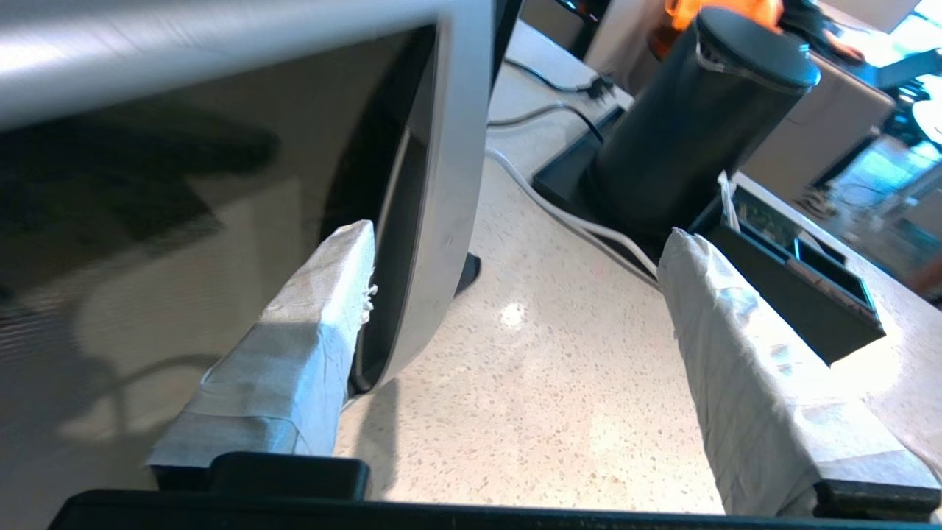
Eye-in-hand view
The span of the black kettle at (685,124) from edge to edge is 11.2 centimeters.
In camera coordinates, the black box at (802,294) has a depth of 41.5 centimeters.
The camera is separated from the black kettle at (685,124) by 41.8 centimeters.
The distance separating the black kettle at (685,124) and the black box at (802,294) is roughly 18.3 centimeters.
